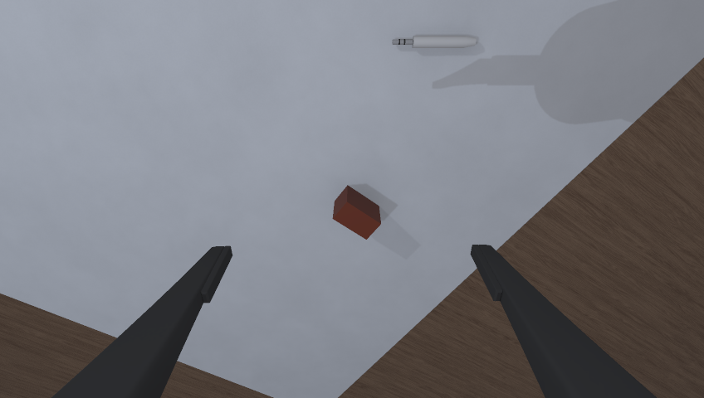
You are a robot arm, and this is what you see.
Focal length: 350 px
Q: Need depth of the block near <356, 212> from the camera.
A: ~27.4 cm.
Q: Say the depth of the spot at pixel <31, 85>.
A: ~25.8 cm.
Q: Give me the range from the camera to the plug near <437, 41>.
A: ~23.5 cm.
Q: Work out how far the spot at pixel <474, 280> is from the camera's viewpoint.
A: ~128.8 cm.
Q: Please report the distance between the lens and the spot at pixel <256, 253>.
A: ~33.1 cm.
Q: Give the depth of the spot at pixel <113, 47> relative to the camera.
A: ~24.5 cm.
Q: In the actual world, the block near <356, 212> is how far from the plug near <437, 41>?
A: ~13.3 cm.
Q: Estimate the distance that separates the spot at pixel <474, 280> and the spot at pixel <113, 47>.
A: ~127.6 cm.
